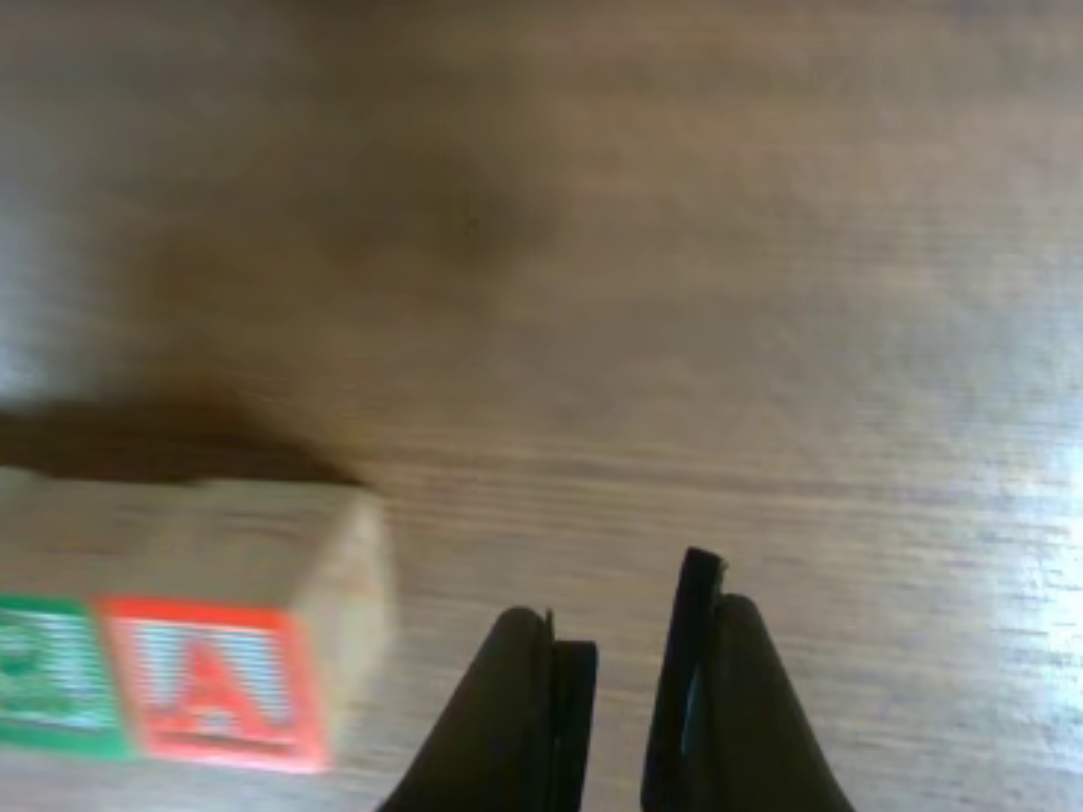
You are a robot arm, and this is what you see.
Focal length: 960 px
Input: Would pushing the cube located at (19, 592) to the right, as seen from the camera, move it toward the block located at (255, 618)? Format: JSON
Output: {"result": "yes"}
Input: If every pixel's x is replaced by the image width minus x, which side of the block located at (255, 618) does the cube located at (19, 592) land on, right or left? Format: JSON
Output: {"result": "right"}
